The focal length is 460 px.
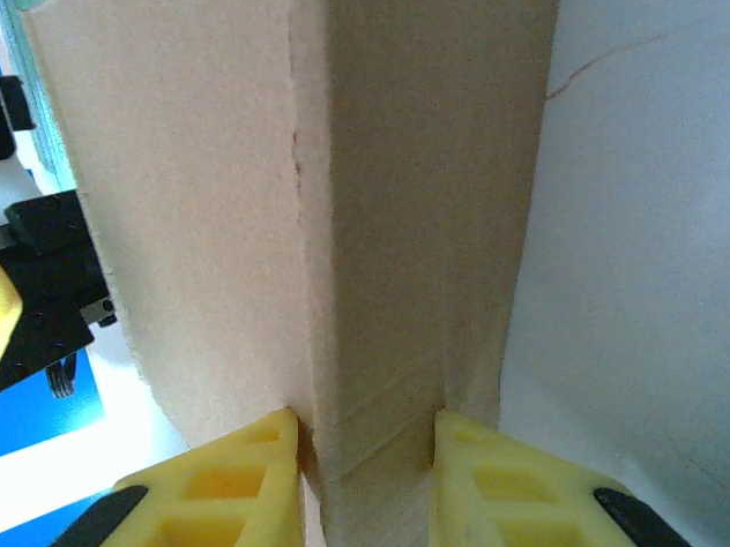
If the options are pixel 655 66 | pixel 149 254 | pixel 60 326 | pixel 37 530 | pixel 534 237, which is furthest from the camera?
pixel 37 530

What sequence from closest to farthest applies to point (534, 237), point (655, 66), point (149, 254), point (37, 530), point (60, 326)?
point (655, 66)
point (534, 237)
point (149, 254)
point (60, 326)
point (37, 530)

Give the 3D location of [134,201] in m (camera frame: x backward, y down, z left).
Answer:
(-0.124, -0.020, 0.063)

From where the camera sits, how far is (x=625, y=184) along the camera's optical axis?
71 mm

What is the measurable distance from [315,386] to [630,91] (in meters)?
0.064

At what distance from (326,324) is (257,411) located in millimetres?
51

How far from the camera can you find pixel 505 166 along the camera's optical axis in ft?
0.251

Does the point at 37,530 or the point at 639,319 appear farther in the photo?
the point at 37,530

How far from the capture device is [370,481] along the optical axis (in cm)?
8.0

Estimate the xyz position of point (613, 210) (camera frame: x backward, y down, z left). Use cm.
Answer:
(-7.3, -1.0, -4.0)

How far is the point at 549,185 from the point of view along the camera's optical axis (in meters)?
0.082

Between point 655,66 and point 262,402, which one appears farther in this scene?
point 262,402

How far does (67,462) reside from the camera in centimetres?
72.1

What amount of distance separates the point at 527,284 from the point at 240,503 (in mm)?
65

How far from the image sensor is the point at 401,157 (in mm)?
60

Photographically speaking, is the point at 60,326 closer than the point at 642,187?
No

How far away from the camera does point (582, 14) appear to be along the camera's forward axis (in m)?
0.070

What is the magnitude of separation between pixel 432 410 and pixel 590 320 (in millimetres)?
33

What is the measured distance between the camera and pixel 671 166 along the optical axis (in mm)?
64

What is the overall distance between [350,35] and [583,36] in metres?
0.044

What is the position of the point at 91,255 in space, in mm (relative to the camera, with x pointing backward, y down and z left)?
(-216, -9, 131)

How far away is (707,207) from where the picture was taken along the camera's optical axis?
0.062 m

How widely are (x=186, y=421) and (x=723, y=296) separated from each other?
6.63 inches
